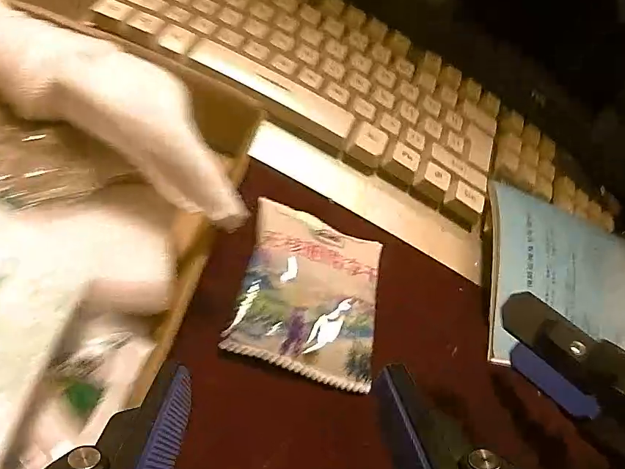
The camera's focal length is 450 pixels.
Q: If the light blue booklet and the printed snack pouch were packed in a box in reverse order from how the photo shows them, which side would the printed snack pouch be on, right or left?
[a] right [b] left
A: [a]
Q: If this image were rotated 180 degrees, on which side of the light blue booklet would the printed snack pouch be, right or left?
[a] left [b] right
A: [b]
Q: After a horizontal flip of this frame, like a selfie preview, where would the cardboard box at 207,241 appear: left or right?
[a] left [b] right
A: [b]
